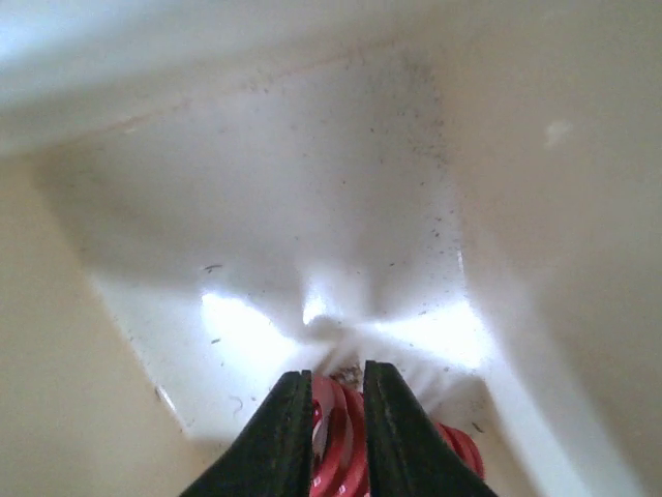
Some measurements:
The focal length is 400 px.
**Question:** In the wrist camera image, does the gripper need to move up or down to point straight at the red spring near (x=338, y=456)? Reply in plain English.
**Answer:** Move down in the image.

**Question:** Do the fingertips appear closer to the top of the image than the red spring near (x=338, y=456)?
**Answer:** Yes.

